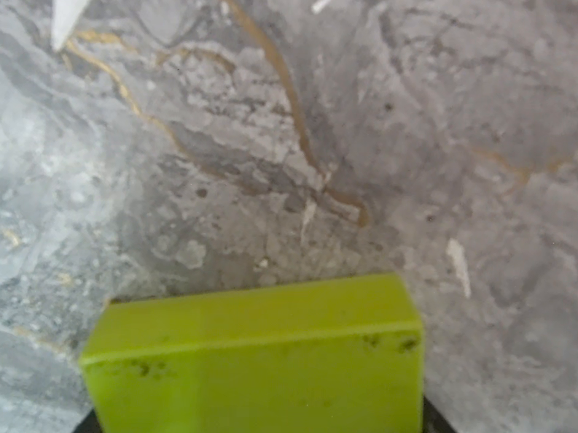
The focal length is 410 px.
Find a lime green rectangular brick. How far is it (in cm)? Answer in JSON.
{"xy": [277, 374], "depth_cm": 7.2}
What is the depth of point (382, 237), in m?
0.081
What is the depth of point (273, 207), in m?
0.079
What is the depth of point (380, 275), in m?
0.082
